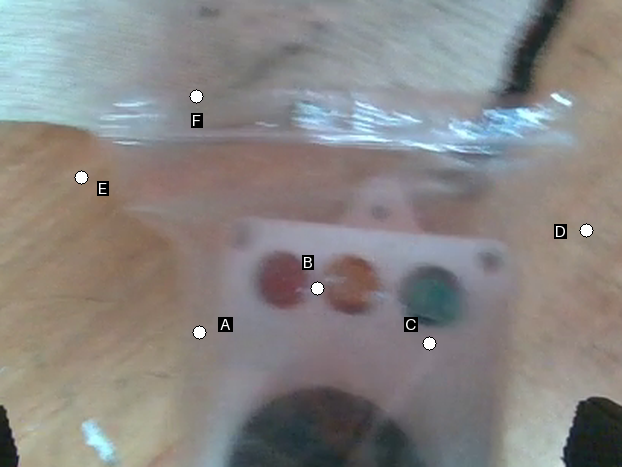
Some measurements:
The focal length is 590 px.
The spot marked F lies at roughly 16 centimetres from the camera.
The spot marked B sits 12 centimetres from the camera.
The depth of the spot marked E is 16 centimetres.
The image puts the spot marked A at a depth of 16 centimetres.
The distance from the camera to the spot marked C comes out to 11 centimetres.
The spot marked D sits 15 centimetres from the camera.
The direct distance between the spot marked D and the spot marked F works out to 11 centimetres.
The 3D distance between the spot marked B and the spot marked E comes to 9 centimetres.
